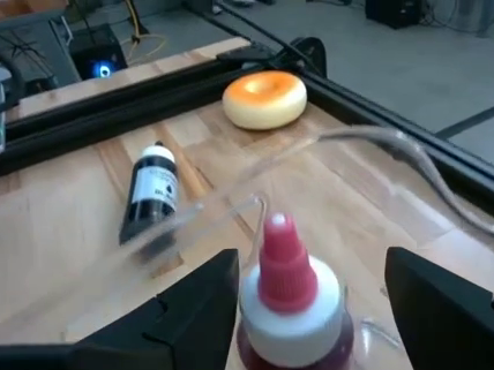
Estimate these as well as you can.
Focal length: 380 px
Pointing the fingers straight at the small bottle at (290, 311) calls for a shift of one centimetre to the left and zero centimetres down.
